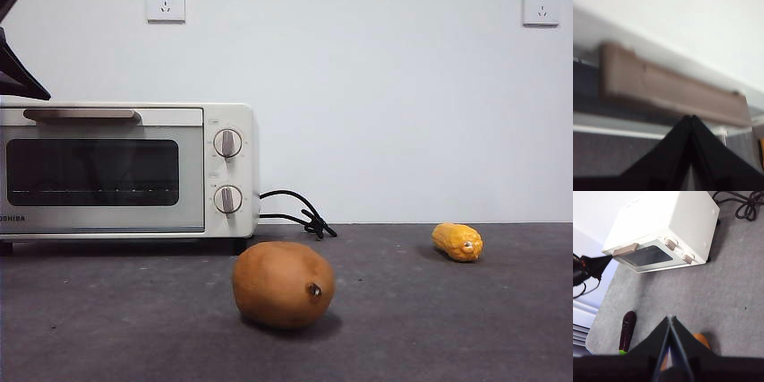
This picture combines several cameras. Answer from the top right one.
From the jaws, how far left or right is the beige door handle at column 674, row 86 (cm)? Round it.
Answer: left by 1 cm
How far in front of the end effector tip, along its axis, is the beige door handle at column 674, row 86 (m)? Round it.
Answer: 0.04 m
